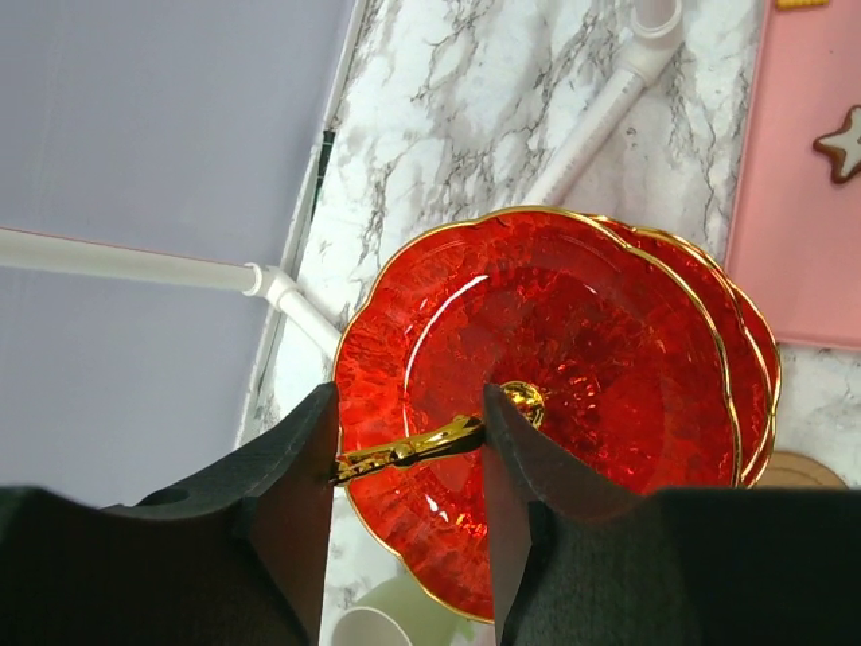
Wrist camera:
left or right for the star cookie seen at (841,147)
right
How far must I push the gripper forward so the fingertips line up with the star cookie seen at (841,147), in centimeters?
23.2 cm
